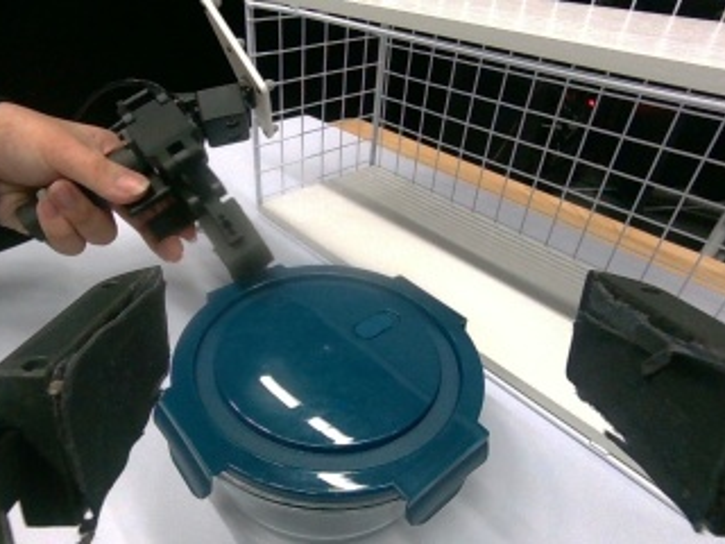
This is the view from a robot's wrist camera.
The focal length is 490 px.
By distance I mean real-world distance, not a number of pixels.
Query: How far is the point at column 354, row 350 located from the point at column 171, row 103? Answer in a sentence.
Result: From the point at column 354, row 350 to the point at column 171, row 103 it is 16.5 cm.
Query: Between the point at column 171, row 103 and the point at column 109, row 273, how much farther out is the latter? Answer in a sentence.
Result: With the point at column 171, row 103 set to zero depth, the point at column 109, row 273 sits at 12.2 cm.
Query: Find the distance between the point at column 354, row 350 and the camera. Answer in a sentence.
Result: Along the camera's viewing axis, the point at column 354, row 350 is 23.8 cm out.
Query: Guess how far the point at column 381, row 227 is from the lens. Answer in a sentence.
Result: The distance between the lens and the point at column 381, row 227 is 44.8 cm.
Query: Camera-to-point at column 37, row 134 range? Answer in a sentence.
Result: Looking through the camera, the point at column 37, row 134 is about 27.3 cm away.
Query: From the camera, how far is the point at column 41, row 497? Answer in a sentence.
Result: The distance from the camera to the point at column 41, row 497 is 6.3 cm.
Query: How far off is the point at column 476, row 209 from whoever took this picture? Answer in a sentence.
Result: The camera sees the point at column 476, row 209 at a depth of 48.8 cm.
